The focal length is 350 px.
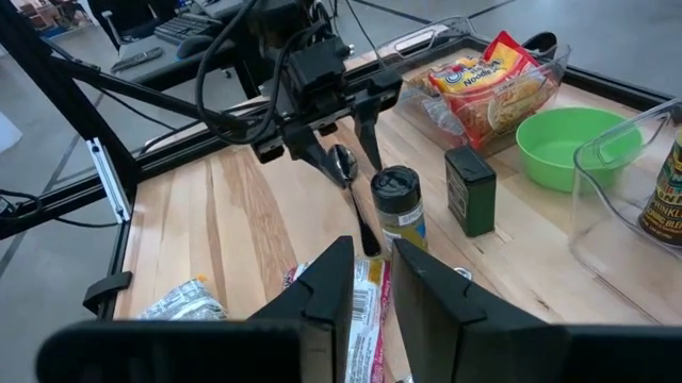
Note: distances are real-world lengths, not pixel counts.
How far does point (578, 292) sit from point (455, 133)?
0.236 m

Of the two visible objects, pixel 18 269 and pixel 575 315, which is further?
pixel 18 269

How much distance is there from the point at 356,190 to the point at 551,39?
457mm

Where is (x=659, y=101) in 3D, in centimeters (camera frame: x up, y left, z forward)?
(11.6, -40.1, 43.4)

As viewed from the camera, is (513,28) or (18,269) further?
(513,28)

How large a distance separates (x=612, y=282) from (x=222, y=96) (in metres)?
2.879

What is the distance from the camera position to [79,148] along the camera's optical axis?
332.5cm

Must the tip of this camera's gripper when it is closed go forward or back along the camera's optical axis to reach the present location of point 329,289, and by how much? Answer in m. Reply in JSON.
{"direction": "back", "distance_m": 0.039}

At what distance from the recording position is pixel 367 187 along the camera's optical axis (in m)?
0.480

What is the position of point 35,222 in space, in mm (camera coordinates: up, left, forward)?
(-54, 558, 627)

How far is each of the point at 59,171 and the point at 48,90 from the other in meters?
3.256

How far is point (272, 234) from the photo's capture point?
457mm

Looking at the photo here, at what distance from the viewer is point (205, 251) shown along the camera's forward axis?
0.463 metres

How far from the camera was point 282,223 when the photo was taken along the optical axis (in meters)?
0.467

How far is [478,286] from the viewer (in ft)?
0.230

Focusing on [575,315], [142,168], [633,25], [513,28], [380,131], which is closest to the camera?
[575,315]

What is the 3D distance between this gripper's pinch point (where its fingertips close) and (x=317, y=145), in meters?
0.268

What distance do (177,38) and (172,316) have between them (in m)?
1.102

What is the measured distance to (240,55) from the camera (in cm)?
108.1

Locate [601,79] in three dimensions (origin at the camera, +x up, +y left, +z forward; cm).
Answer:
(16.7, -38.1, 50.3)

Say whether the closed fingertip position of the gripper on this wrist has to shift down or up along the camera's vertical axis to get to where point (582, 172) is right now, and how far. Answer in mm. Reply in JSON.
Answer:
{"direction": "up", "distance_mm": 34}

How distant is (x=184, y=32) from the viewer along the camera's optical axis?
45.17 inches

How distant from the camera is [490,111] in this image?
1.400 feet

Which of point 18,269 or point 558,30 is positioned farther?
point 558,30

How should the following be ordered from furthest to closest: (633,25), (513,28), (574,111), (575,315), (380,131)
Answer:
(513,28) → (633,25) → (380,131) → (574,111) → (575,315)

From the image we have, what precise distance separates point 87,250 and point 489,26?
3513 mm

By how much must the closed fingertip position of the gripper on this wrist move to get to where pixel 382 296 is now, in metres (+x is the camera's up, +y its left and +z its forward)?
(-0.076, -0.027, 0.209)
